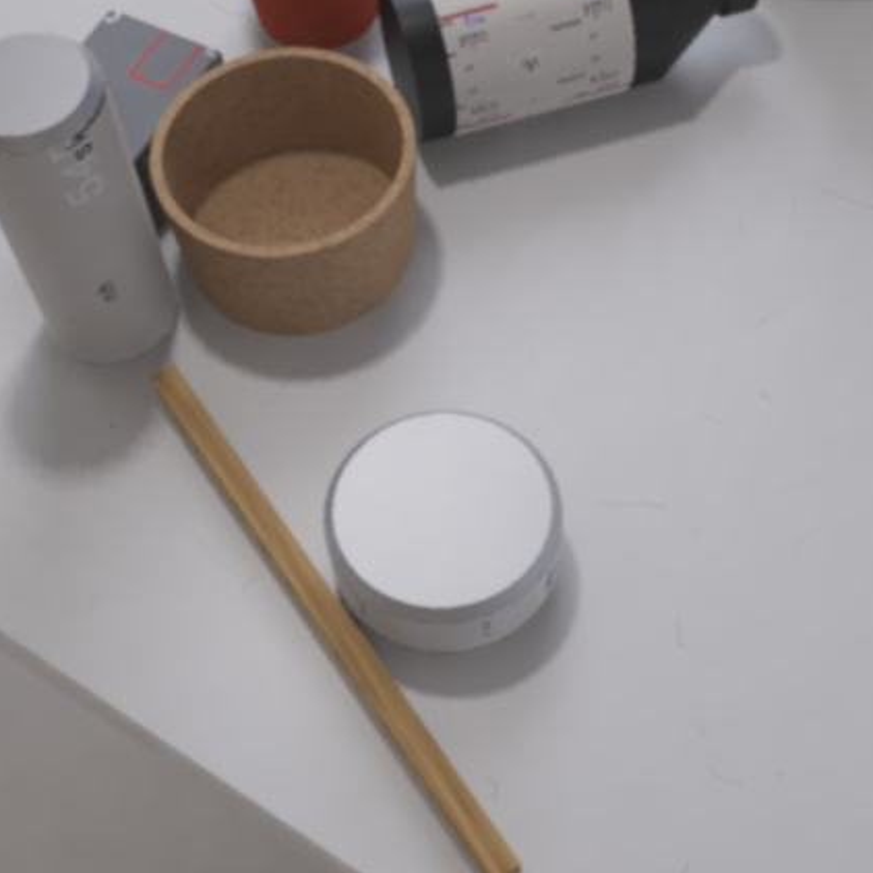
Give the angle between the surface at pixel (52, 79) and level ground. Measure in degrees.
0 degrees
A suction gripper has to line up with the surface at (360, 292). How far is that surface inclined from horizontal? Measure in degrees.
86 degrees
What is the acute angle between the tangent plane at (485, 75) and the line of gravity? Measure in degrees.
25 degrees
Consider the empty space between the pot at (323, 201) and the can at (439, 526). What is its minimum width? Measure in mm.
65 millimetres
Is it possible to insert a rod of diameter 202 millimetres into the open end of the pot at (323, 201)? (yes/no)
No
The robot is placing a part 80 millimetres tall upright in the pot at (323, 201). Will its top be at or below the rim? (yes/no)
No
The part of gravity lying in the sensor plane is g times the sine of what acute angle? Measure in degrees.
31 degrees
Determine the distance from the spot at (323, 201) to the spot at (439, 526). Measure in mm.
175 millimetres
